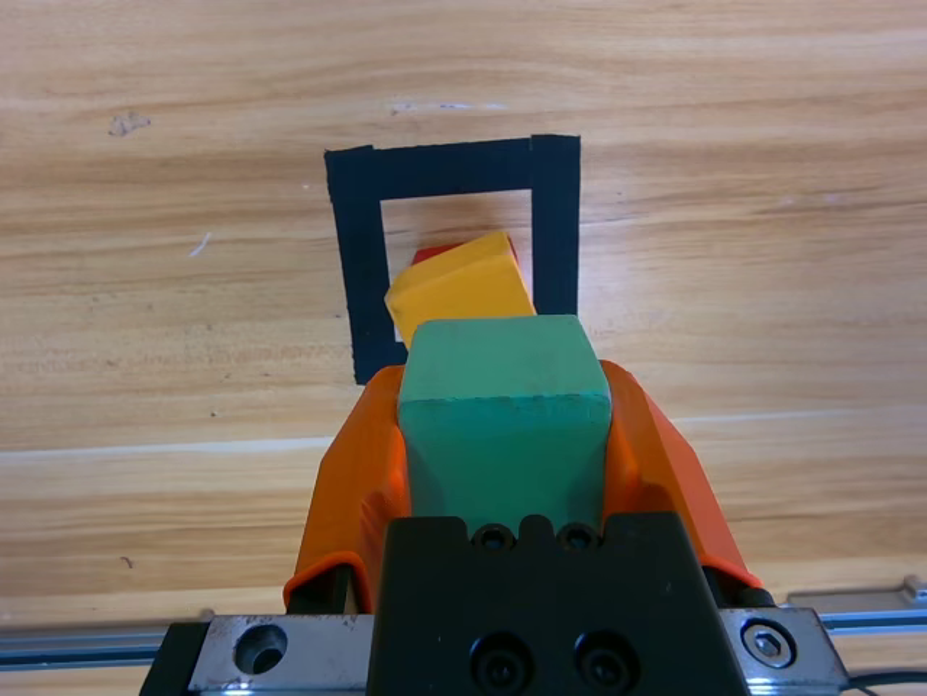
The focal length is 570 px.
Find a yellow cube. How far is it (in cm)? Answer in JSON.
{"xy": [474, 282], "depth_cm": 16.8}
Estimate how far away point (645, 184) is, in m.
0.233
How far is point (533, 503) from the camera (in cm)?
11.6
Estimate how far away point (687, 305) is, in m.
0.251
